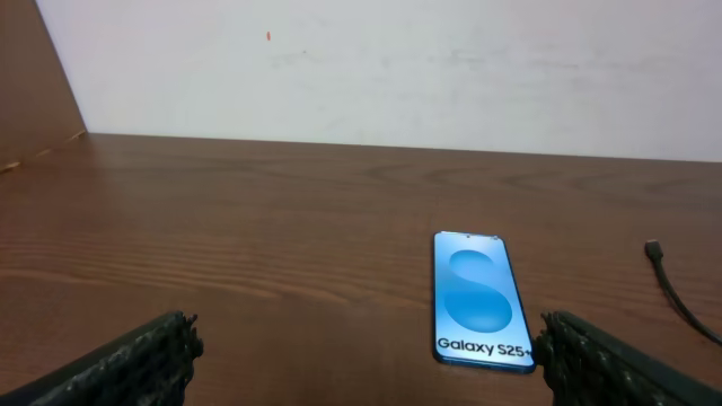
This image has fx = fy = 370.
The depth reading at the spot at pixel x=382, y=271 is 35.4 centimeters.
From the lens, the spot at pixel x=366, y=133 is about 61.0 centimeters away.
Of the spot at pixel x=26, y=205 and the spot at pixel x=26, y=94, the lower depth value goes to the spot at pixel x=26, y=205.
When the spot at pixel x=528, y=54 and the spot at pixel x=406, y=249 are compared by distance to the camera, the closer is the spot at pixel x=406, y=249.
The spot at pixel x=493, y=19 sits 50.8 centimeters from the camera.
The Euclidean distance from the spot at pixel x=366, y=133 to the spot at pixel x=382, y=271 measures 31.4 centimeters.
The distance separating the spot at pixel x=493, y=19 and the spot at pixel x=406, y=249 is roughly 35.7 centimeters.
